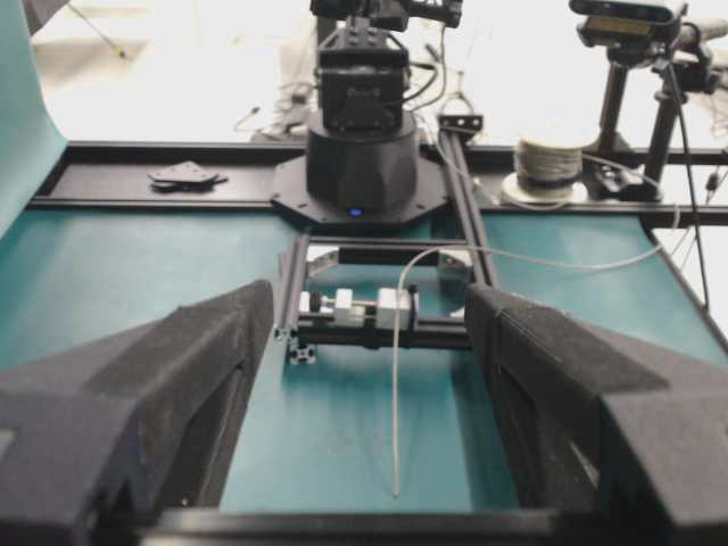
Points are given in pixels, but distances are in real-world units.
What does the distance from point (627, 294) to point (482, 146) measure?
1.060 ft

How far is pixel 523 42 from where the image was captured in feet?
9.66

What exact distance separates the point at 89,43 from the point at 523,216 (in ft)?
9.22

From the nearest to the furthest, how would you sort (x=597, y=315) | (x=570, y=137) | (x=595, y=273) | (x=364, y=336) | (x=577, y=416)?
(x=577, y=416)
(x=364, y=336)
(x=597, y=315)
(x=595, y=273)
(x=570, y=137)

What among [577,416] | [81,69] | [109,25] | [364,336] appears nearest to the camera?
[577,416]

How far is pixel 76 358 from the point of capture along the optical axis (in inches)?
4.15

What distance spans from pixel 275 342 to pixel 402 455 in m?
0.16

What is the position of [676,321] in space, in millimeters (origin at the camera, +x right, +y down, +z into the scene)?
(292, 48, 651)

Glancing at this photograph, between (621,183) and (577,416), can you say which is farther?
(621,183)

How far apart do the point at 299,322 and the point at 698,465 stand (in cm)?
49.8

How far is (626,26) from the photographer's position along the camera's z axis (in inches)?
26.24

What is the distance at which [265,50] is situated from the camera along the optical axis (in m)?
3.07

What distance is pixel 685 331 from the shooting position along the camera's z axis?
0.64 m

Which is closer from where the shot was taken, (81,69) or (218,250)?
(218,250)

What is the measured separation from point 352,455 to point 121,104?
2237mm

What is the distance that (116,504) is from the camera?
88 mm

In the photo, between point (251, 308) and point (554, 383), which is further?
point (251, 308)

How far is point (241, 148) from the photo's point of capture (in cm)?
92.2

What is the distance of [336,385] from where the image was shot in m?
0.57

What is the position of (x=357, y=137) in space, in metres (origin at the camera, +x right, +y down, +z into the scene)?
(0.006, -0.137, 0.757)

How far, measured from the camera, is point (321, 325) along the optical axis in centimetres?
57.8

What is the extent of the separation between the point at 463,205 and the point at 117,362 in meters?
0.69

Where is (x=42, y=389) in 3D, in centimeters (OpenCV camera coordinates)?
(-4.0, 1.6, 9.4)
